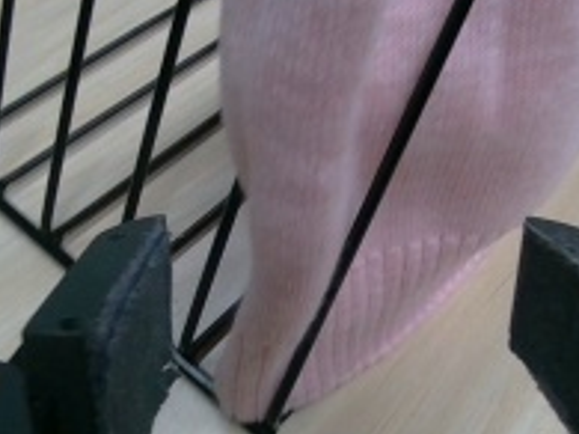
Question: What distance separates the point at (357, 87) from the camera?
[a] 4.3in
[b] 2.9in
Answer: a

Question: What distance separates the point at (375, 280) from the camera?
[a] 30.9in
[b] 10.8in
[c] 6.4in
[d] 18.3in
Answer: c

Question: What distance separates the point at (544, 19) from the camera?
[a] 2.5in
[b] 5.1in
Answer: b

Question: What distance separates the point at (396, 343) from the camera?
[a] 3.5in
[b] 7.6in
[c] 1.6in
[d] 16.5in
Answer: b

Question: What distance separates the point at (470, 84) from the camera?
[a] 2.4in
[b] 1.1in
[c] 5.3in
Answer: c

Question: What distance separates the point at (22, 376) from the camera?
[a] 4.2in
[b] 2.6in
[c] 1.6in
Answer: b

